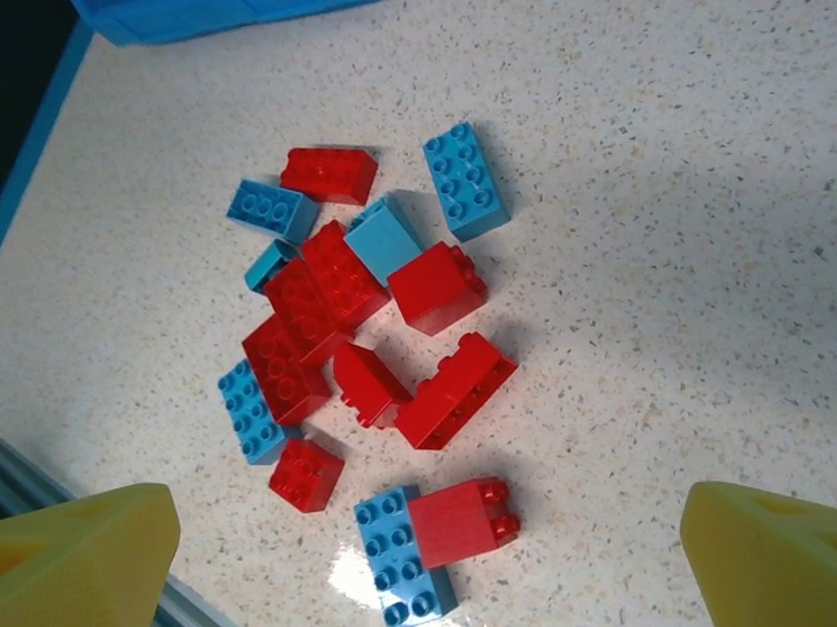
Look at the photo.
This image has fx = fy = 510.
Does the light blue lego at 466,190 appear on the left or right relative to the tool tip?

Right, as far as I can tell.

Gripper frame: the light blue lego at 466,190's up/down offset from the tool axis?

I'd say 0.9cm up.

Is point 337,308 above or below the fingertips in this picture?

In the picture, point 337,308 is above the fingertips.

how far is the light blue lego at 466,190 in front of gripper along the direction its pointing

That'd be 22.4cm.

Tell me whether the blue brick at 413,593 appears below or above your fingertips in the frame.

The blue brick at 413,593 appears below the fingertips in the frame.

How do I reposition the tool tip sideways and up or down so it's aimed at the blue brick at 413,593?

Correction is 0.5cm to the left and 15.7cm down.

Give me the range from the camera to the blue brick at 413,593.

It's roughly 24.7cm from the lens.

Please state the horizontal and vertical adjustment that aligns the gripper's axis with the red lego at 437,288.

Go 0.7cm to the right and 3.2cm down.

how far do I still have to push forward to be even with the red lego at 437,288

It's 18.0cm.

